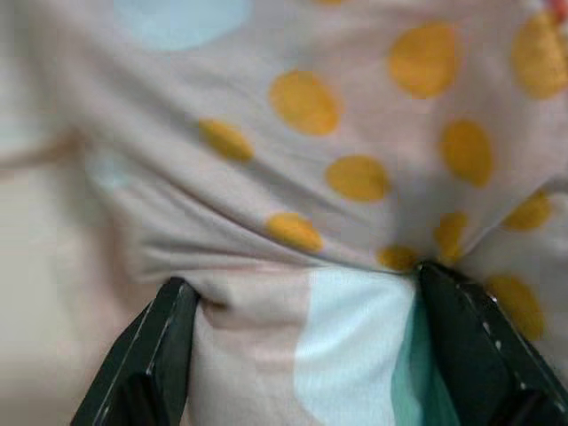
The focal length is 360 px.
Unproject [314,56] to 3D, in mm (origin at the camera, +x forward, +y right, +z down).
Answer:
(82, 7, -36)

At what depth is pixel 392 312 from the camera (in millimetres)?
95

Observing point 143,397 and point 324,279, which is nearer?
point 143,397

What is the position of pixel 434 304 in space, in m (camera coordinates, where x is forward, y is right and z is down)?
(0.097, 0.040, 0.024)

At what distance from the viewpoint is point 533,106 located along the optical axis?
7.0 cm

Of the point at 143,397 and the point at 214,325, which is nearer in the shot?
the point at 143,397

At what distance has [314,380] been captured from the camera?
0.271 feet

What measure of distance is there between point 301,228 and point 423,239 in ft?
0.109

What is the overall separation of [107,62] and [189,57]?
1.8 cm

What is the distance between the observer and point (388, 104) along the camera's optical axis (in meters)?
0.084

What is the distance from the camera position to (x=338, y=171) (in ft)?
0.290

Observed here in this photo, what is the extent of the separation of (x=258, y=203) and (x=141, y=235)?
0.031 metres

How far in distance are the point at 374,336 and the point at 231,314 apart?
0.036 metres

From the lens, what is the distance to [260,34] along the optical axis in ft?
0.264

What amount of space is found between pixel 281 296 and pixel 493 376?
0.047 metres

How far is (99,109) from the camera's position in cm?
8.5

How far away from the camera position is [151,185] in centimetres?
8.9

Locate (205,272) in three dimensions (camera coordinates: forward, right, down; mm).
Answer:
(93, -21, 15)

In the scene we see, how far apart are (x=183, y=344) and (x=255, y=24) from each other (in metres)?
0.074

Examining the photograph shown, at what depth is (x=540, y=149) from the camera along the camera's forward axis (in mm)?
71
